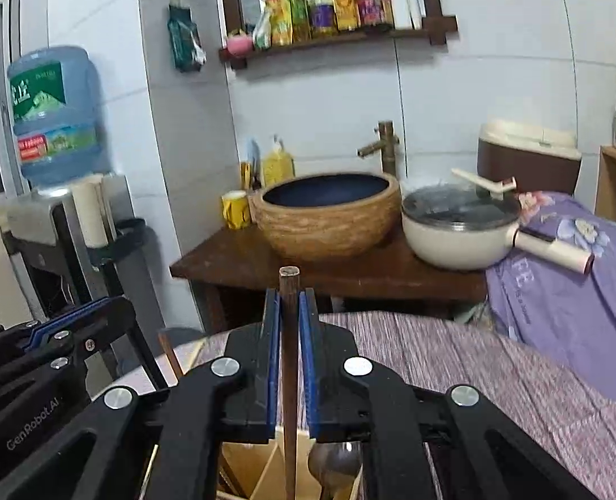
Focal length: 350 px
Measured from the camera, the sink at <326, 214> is 74cm away.
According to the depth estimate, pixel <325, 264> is 82cm from the camera.
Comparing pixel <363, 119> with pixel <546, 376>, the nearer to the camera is pixel <546, 376>.
